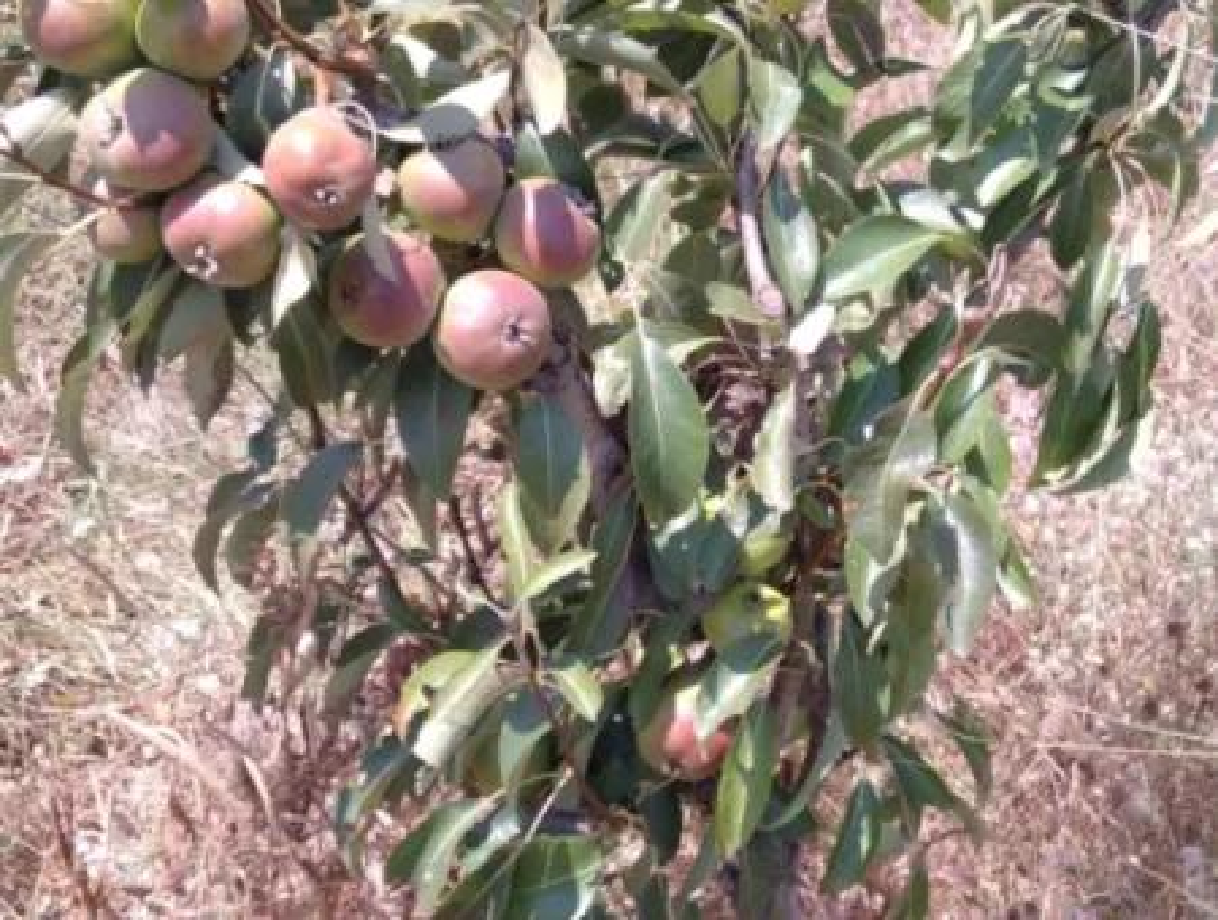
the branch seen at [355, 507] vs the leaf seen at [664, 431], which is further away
The branch is further away.
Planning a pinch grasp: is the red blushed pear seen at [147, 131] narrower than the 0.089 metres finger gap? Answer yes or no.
yes
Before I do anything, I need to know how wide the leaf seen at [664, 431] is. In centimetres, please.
The leaf seen at [664, 431]: about 3.3 centimetres.
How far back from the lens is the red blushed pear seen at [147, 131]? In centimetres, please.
Its depth is about 118.8 centimetres.
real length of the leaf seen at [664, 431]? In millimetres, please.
About 80 millimetres.
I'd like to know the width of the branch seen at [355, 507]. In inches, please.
0.3 inches, roughly.
